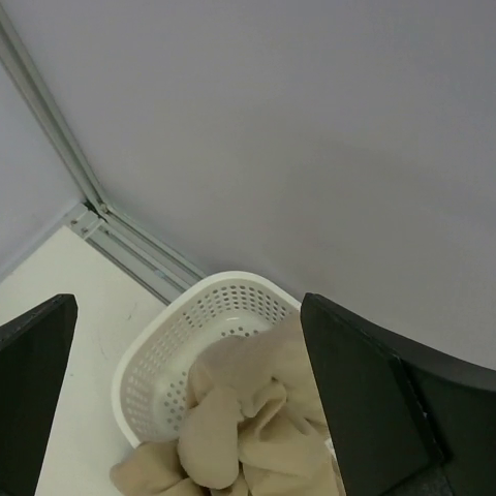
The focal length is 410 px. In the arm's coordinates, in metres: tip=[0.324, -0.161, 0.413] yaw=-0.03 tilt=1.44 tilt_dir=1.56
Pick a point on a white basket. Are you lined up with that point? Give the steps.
White basket: at (231, 304)
Going straight down, the gripper lands at: (245, 433)
Gap right in the picture ≈ -0.008 m
Gap up in the picture ≈ 0.169 m
Picture right, in the arm's axes = (cos(yaw), sin(yaw)) = (cos(-0.03), sin(-0.03)) = (1.000, -0.030)
Picture up, in the arm's axes = (-sin(yaw), cos(yaw)) = (0.030, 1.000)
Move = gap right * picture right + gap up * picture up = -0.008 * (1.000, -0.030) + 0.169 * (0.030, 1.000) = (-0.003, 0.169) m
Target = tip + move = (0.324, -0.161) + (-0.003, 0.169) = (0.321, 0.008) m
Length of the move = sqrt((-0.003)^2 + 0.169^2) = 0.169 m
Lined up (within 0.02 m)? 0.169 >= 0.02, so no
